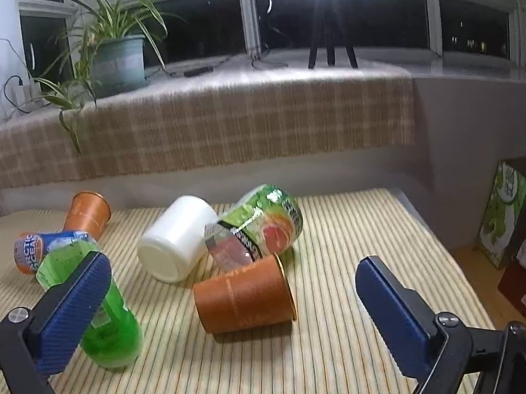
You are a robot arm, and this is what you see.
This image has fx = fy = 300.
Q: As the camera sees it, on which side, left or right, is the orange paper cup at (251, 296) free to be touched without a sideways swipe also catching the potted plant?
1. right 2. left
A: 1
Q: Which side of the potted plant, right or left, should a spoon go if it must sit between the potted plant and the orange paper cup at (251, 296) in the picture?
1. right 2. left
A: 1
Q: Suppose a radar at the camera lens pinged once. Would the echo off the potted plant arrive after the echo off the orange paper cup at (251, 296)?
1. no 2. yes
A: 2
